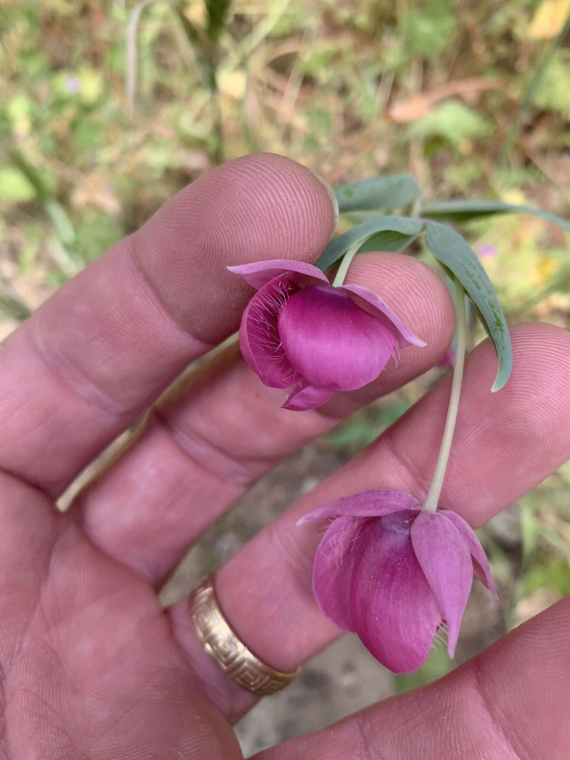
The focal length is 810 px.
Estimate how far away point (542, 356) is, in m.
0.122
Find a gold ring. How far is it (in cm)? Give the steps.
Position in the image: (231, 645)
Edges: (190, 595), (271, 692)
Span in pixels = √((271 - 190)² + (692 - 595)²) = 126 px
Real span ≈ 2.3 cm
Depth = focal length · real span / span in pixels = 810 · 2.3 / 126 = 14.8 cm
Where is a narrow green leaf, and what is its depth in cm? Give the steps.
Position in the image: (474, 290)
Edges: (438, 223), (508, 379)
Span in pixels = √((508 - 438)² + (379 - 223)²) = 171 px
Real span ≈ 2.5 cm
Depth = focal length · real span / span in pixels = 810 · 2.5 / 171 = 11.8 cm
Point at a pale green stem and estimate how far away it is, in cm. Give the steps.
Position in the image: (454, 403)
Edges: (433, 510), (456, 277)
Span in pixels = √((456 - 433)² + (510 - 277)²) = 234 px
Real span ≈ 3.5 cm
Depth = focal length · real span / span in pixels = 810 · 3.5 / 234 = 12.1 cm
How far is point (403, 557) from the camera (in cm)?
10.7
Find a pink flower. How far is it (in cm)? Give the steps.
Position in the image: (395, 573)
Edges: (333, 501), (456, 643)
Span in pixels = √((456 - 333)² + (643 - 501)²) = 188 px
Real span ≈ 2.5 cm
Depth = focal length · real span / span in pixels = 810 · 2.5 / 188 = 10.8 cm
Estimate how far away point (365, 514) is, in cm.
10.9
